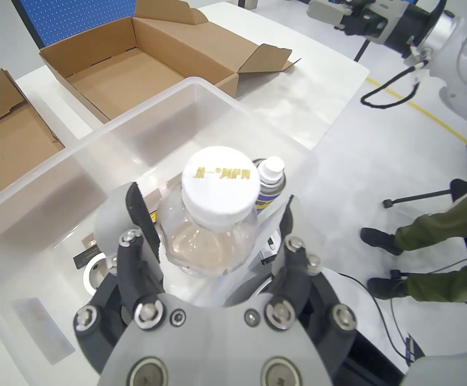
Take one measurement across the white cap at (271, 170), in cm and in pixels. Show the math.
Real size ≈ 2.3 cm
Edge pixels: (269, 157), (274, 182)
Size in pixels = √((274 − 269)² + (182 − 157)²) = 25 px
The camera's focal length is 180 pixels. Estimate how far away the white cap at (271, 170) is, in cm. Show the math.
Distance from the camera = focal length × real size / size in pixels = 180 × 2.3 / 25 = 16.6 cm
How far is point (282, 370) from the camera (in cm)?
4.6
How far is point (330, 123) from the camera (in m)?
0.364
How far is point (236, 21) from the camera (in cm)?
54.7
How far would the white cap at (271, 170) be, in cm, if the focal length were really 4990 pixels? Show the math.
Distance from the camera = focal length × real size / size in pixels = 4990 × 2.3 / 25 = 459.1 cm
